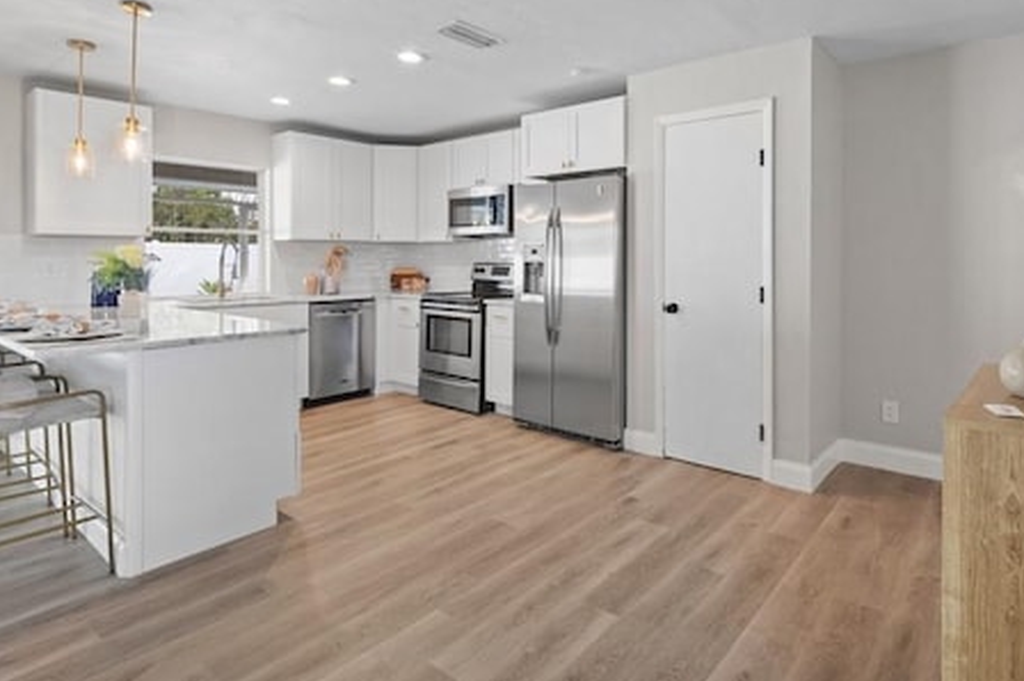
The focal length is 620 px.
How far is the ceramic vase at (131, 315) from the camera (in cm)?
304.7
